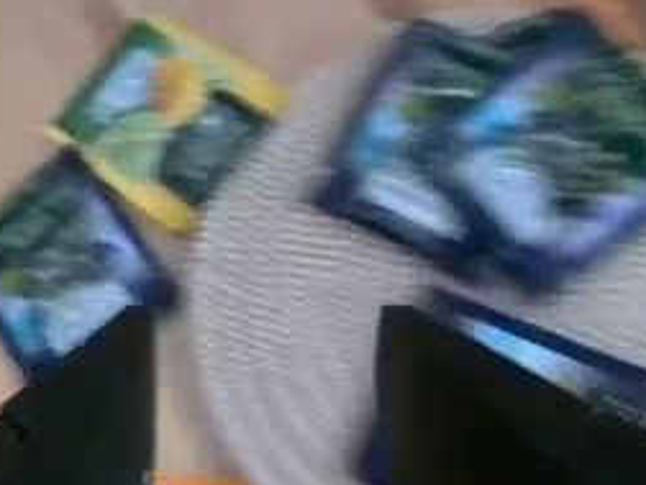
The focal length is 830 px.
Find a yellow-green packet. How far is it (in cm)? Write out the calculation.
Position in the image: (167, 116)
Endpoints: (113, 186), (218, 50)
Size in the image = √((218 − 113)² + (186 − 50)²) = 172 px
Real size ≈ 6.6 cm
Distance = focal length × real size / size in the image = 830 × 6.6 / 172 = 31.8 cm
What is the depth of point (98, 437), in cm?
7.0
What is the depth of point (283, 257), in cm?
28.8
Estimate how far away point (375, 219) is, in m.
0.28
